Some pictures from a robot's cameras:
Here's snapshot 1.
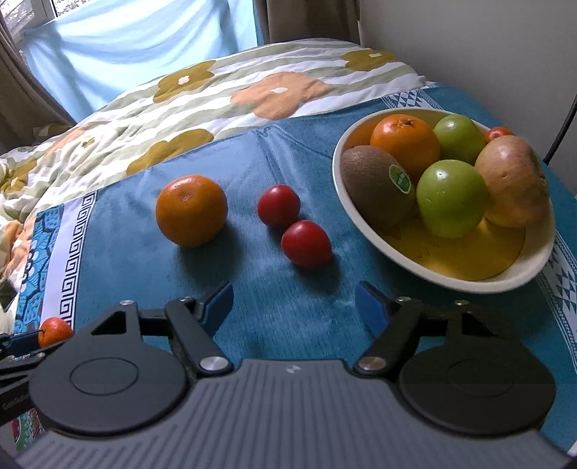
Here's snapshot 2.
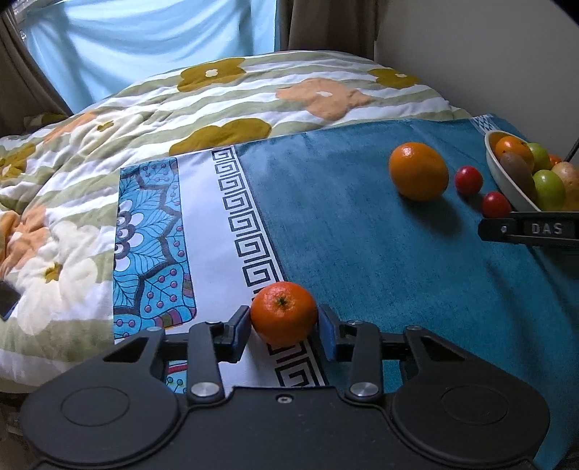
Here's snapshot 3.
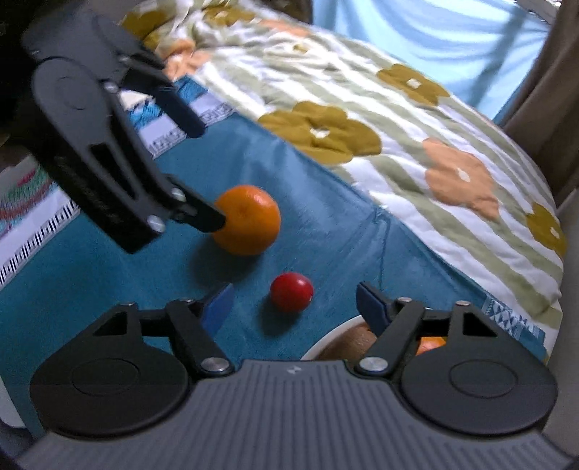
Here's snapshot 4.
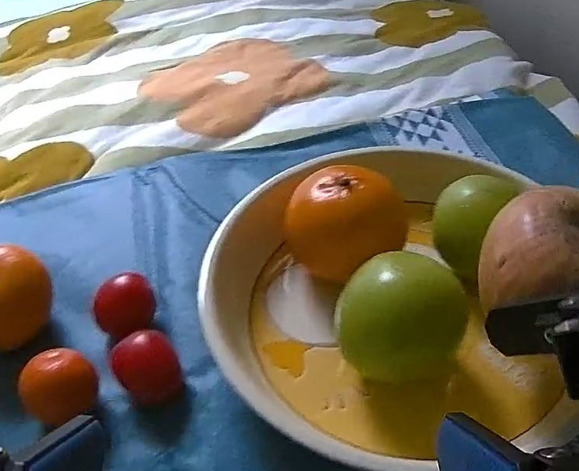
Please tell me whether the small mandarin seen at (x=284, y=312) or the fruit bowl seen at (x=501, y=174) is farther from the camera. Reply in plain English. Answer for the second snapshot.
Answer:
The fruit bowl.
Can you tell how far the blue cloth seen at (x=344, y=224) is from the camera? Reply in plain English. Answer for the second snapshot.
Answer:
Maybe 213 mm.
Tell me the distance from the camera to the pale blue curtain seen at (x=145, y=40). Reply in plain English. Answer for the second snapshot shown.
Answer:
886 mm, roughly.
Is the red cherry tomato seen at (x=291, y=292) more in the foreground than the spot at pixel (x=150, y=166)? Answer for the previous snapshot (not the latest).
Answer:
No
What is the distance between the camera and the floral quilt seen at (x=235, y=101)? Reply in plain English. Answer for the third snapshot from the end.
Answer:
The floral quilt seen at (x=235, y=101) sits about 700 mm away.
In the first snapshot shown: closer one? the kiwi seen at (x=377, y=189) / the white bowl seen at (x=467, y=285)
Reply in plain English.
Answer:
The white bowl is nearer.
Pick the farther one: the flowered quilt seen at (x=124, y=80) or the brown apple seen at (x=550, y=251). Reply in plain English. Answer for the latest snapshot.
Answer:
Farther: the flowered quilt
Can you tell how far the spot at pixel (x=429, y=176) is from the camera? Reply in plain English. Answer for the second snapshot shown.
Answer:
The depth is 197 mm.
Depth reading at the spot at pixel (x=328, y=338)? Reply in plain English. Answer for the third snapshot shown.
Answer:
Depth: 169 mm.
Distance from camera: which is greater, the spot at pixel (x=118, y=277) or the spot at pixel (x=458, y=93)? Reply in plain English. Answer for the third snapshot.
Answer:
I'd go with the spot at pixel (x=458, y=93).
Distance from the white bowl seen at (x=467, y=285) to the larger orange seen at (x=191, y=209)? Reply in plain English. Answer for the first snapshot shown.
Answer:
Best guess: 185 mm.
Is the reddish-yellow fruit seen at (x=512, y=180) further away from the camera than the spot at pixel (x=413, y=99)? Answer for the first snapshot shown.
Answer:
No
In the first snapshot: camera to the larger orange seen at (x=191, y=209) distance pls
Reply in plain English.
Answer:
About 182 mm from the camera.
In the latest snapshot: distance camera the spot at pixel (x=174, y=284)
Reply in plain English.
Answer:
Close to 305 mm.
